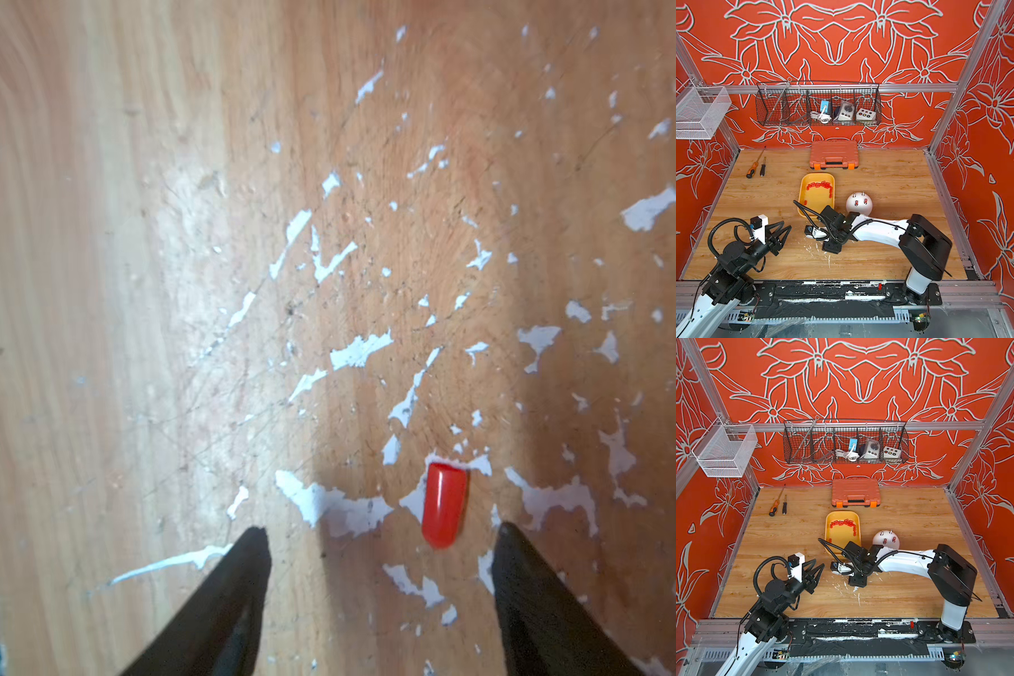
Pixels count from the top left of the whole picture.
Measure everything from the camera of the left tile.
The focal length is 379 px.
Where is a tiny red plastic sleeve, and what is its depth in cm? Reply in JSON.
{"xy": [444, 504], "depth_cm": 12.4}
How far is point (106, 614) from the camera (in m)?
0.125
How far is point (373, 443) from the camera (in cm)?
12.6
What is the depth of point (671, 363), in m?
0.128
